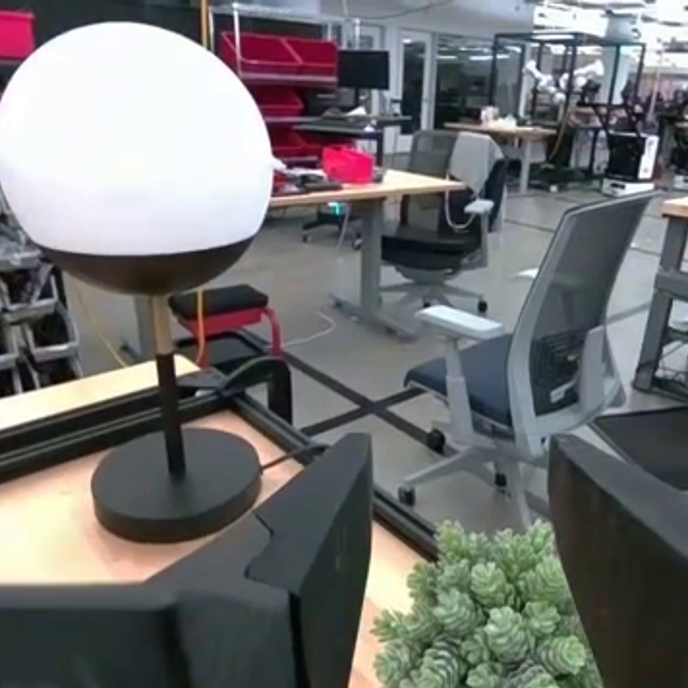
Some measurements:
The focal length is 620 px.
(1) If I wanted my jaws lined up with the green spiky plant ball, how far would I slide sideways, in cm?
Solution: Looks like 3.2 cm to the right.
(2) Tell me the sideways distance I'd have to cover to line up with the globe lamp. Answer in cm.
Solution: 18.5 cm to the left, approximately.
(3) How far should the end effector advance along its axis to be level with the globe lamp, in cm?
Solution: That'd be 33.1 cm.
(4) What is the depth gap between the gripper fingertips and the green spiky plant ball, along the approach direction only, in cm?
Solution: About 13.4 cm, forward only.
